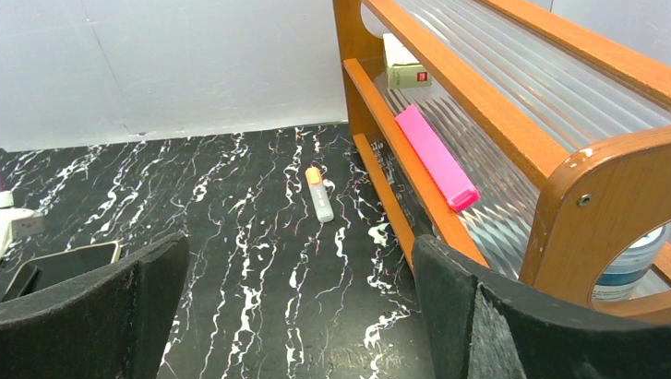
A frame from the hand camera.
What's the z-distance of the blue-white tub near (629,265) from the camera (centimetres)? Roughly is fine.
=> I'd estimate 21 centimetres.
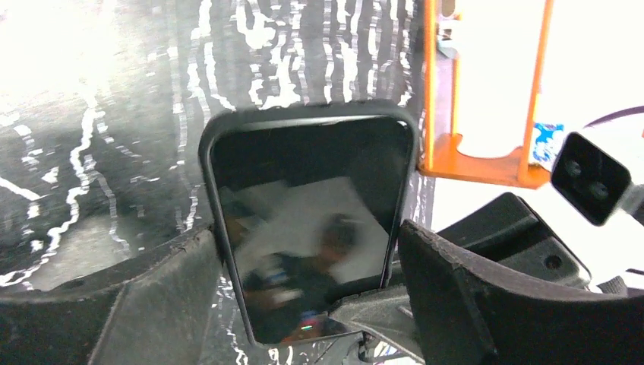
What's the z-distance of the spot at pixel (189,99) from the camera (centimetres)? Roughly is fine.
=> I'd estimate 18 centimetres.
